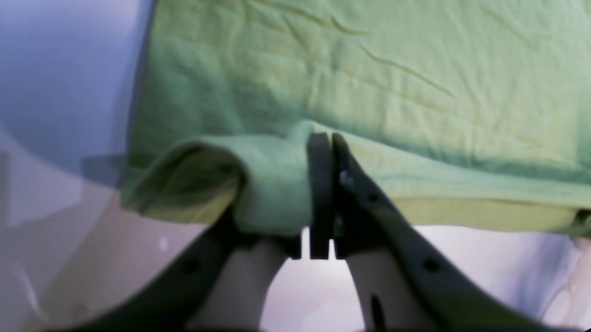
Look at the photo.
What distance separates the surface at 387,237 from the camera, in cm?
6.9 cm

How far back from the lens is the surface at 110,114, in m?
0.137 m

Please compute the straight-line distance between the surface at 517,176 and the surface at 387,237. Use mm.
261 mm

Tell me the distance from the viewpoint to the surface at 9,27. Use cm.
11.8 cm

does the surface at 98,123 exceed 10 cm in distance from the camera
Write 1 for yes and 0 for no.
1

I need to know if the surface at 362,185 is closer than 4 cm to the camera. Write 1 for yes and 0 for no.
0

